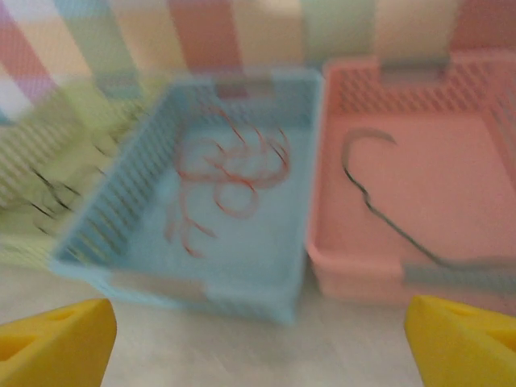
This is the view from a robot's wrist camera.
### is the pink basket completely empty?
no, it isn't

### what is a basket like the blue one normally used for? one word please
storage

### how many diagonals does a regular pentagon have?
five diagonals

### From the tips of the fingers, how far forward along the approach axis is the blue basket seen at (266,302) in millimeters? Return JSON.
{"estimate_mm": 89}

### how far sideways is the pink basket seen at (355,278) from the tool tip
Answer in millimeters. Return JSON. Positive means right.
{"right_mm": 71}

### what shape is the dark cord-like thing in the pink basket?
it's long and thin with a hooked curve at one end.

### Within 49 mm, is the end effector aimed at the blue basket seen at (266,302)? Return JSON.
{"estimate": false}

